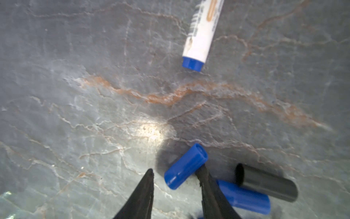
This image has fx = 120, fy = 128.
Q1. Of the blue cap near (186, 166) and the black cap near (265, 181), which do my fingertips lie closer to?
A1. The blue cap.

